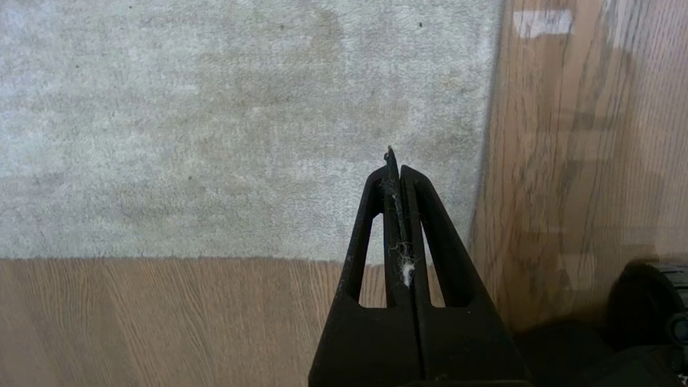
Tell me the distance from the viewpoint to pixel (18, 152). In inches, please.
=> 19.8
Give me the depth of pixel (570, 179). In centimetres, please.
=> 47.8
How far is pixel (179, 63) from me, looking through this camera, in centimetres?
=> 44.6
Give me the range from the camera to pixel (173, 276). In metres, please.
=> 0.565
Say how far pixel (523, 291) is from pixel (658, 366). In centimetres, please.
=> 20.9
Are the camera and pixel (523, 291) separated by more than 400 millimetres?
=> Yes.
